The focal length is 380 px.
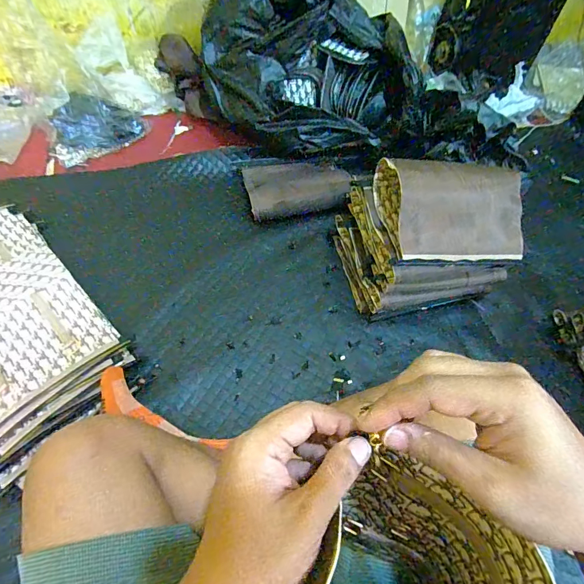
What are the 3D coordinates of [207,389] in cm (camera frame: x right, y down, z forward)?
(-14.5, 16.8, 66.1)

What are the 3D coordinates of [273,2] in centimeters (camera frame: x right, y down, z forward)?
(-4.1, -65.2, 86.3)

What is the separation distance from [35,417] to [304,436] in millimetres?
524

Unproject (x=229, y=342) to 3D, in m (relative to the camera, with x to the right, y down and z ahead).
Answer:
(-0.116, 0.095, 0.716)

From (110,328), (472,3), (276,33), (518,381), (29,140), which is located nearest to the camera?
(518,381)

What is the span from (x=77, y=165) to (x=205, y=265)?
1.581ft

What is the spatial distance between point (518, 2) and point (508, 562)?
4.958 ft

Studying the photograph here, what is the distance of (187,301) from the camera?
763 millimetres

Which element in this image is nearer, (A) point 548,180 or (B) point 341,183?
(B) point 341,183

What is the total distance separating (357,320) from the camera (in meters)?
0.743

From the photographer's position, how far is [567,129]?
1215 millimetres

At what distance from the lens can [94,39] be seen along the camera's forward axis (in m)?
1.026

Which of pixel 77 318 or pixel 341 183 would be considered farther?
pixel 341 183

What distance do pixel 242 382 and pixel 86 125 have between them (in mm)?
794

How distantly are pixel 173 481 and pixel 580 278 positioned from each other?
802 mm

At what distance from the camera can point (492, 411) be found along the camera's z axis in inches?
7.57

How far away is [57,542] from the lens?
1.183 ft

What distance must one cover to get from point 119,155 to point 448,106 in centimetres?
84.3

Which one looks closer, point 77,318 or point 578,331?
point 77,318

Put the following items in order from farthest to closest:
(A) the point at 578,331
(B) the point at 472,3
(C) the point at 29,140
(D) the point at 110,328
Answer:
(B) the point at 472,3
(C) the point at 29,140
(A) the point at 578,331
(D) the point at 110,328

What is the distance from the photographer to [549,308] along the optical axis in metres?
0.791

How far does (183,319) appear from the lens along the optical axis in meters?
0.737

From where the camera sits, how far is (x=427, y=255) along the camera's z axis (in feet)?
2.059
